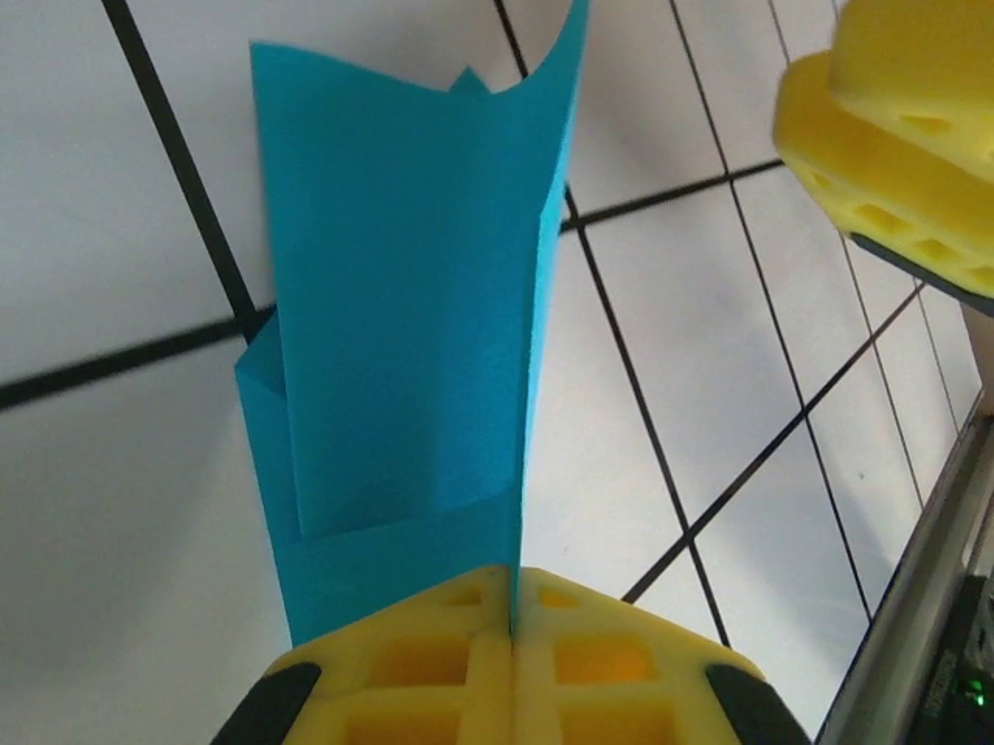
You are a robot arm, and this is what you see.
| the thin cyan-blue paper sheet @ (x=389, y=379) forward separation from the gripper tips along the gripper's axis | 4 centimetres. |
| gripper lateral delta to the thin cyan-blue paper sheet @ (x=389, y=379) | 2 centimetres to the left. |
